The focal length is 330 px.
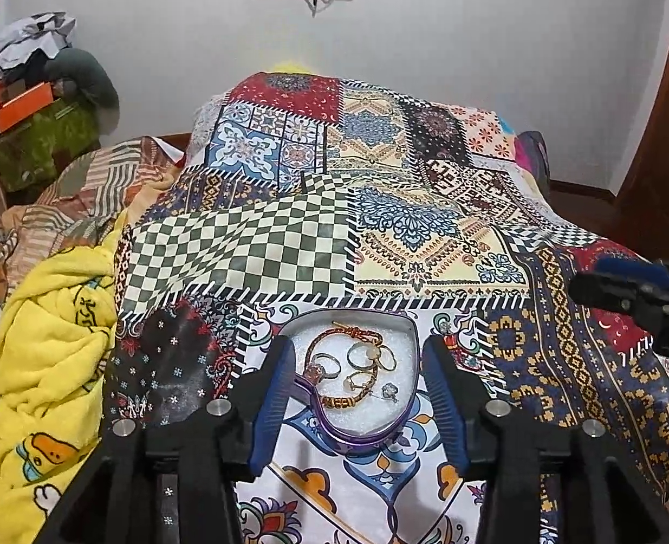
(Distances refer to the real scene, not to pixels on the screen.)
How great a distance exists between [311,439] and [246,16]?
145.9 centimetres

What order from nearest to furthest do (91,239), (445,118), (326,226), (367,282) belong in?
1. (367,282)
2. (326,226)
3. (91,239)
4. (445,118)

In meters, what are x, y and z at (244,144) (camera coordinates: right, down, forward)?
(-0.155, -0.212, 0.520)

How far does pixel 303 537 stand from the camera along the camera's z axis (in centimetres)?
14.7

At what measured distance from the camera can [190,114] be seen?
1320 millimetres

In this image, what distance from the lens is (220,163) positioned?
47.5 cm

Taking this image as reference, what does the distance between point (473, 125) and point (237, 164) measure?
1.816 ft

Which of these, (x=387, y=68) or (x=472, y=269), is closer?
(x=472, y=269)

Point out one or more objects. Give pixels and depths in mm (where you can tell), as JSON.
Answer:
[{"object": "heart-shaped purple box", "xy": [359, 440], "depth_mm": 172}, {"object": "yellow blanket", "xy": [50, 345]}, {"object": "beaded gold bracelet", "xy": [354, 402]}, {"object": "patchwork bedspread", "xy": [261, 247], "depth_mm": 281}]

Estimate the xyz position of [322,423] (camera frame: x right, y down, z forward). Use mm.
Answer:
(-8, 88, 180)

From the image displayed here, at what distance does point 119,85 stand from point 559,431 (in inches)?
69.88

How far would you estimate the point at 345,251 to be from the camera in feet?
0.99

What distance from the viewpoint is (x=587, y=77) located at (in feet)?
3.78

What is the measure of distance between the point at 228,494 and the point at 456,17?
1.59m

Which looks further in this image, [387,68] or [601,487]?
[387,68]

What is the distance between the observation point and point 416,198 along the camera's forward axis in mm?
420

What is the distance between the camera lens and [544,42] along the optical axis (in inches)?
41.88

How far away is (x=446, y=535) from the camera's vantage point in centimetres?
13.9
